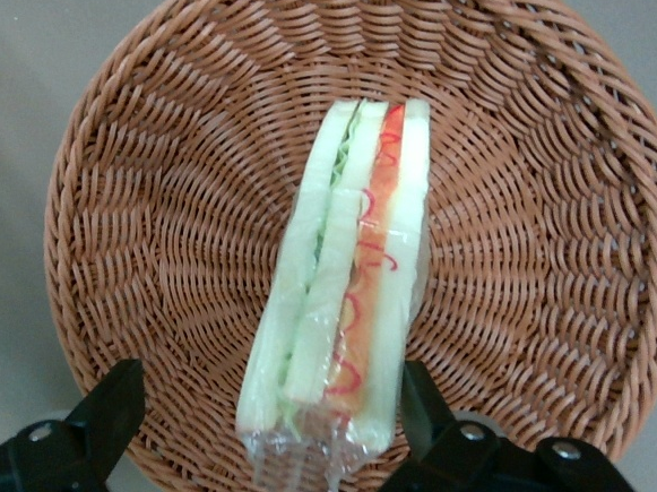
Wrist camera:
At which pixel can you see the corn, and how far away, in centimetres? not in frame
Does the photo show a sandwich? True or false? true
